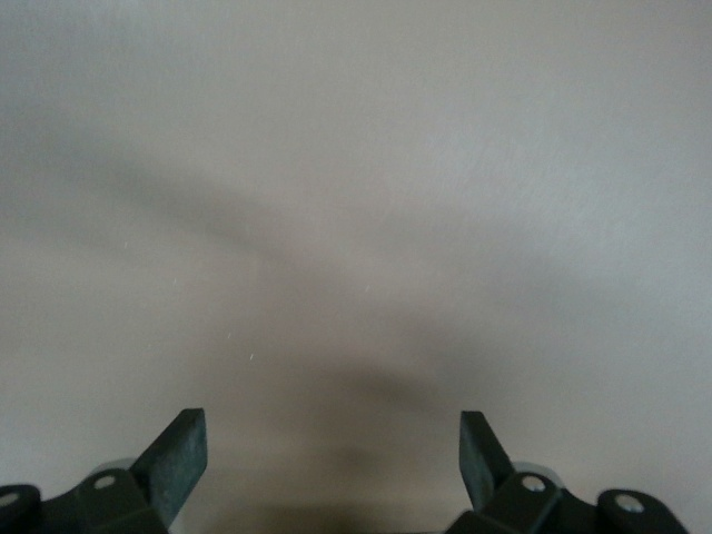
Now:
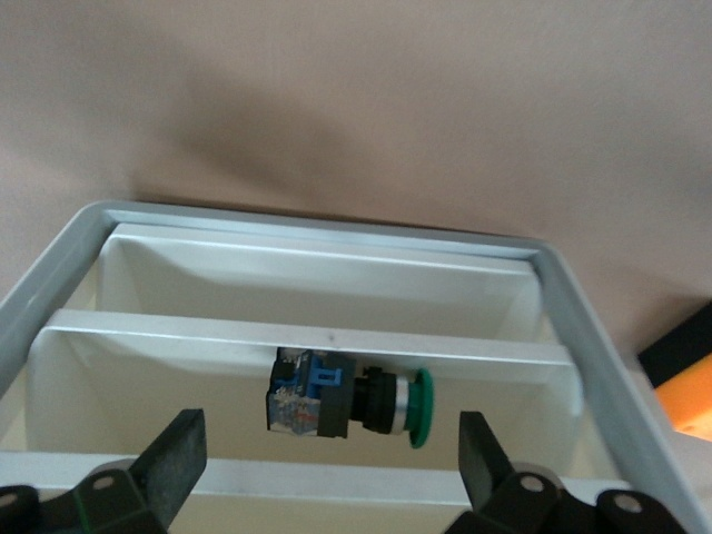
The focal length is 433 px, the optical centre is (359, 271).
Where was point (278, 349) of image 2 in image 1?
out of view
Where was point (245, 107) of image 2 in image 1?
[279, 491]
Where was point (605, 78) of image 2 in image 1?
hidden
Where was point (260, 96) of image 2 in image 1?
[288, 485]
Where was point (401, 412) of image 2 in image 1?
out of view
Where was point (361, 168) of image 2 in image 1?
[344, 510]
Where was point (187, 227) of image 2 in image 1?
out of view
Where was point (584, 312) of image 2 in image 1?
out of view
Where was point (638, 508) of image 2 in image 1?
on the gripper
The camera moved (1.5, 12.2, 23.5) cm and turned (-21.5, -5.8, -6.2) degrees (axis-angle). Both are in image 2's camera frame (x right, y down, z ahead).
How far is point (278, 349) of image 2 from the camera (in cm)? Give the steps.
Match in image 1: out of view, so can't triangulate
Estimated depth: about 20.4 cm
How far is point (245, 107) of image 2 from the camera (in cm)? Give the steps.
Match in image 1: (279, 491)
Lens distortion: small
Without the rotation = (279, 491) rotated by (21.5, 5.8, 6.2) degrees = (317, 304)
Parallax in y = 304 - 107 = 197 px
Pixels from centre = 304 - 271 = 33 px
Depth = (focal length * move down - pixels from centre * move ahead) / parallax = (433 * 12.2 - 33 * 23.5) / 197 = (5282.6 - 775.5) / 197 = 4507.1 / 197 = 22.9 cm
